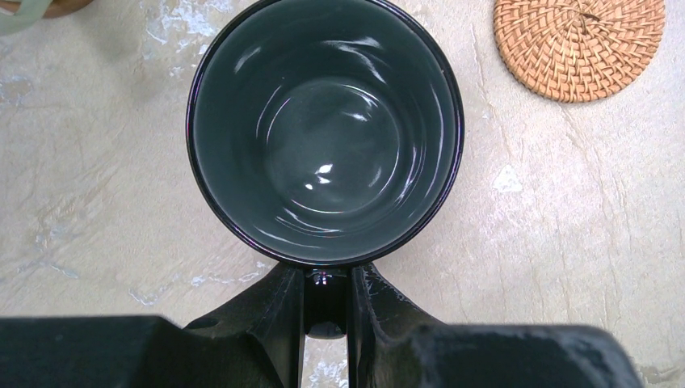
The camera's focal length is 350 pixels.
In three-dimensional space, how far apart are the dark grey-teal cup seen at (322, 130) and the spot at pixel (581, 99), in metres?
about 0.161 metres
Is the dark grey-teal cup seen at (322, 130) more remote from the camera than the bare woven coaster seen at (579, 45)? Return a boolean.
false
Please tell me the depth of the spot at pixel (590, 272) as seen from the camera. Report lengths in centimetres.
about 21.7 centimetres
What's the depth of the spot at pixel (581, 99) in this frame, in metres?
about 0.202 metres
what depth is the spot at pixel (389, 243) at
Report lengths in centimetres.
about 11.6 centimetres
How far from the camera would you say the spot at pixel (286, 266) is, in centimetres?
about 11.6 centimetres
